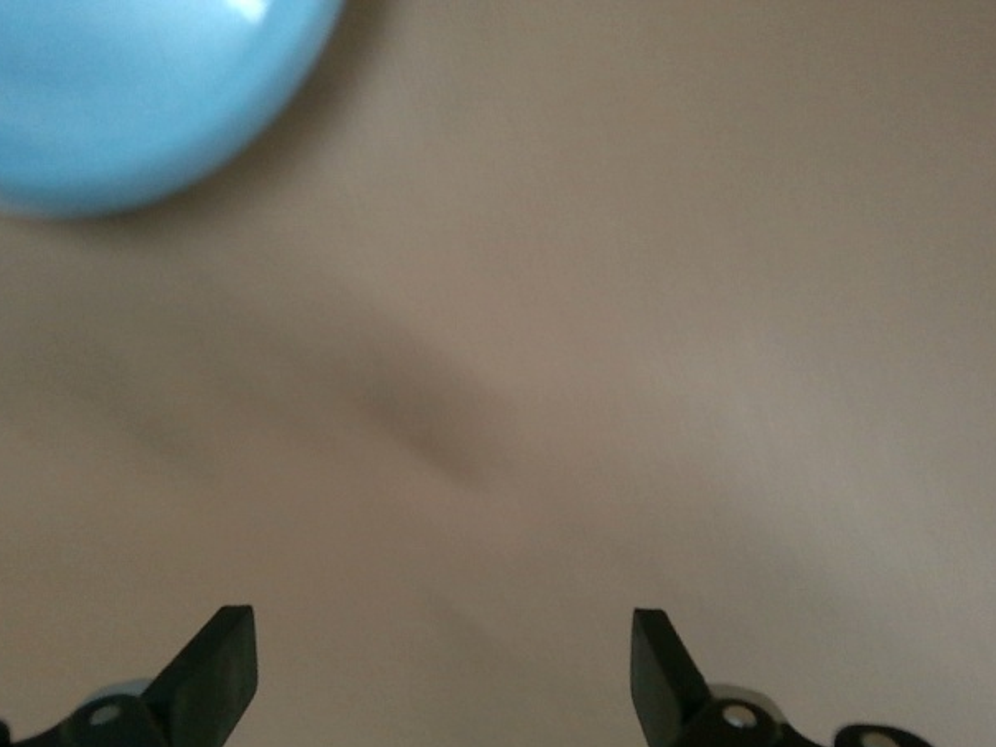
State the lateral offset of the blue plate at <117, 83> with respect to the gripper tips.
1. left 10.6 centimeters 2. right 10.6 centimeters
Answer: 1
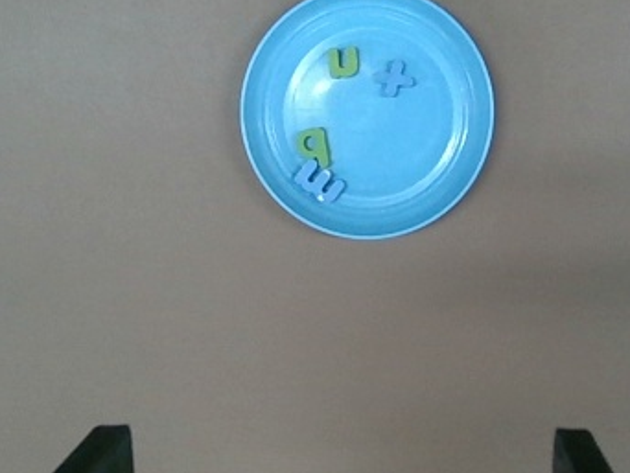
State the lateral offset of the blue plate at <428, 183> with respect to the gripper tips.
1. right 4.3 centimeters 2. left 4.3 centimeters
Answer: 1
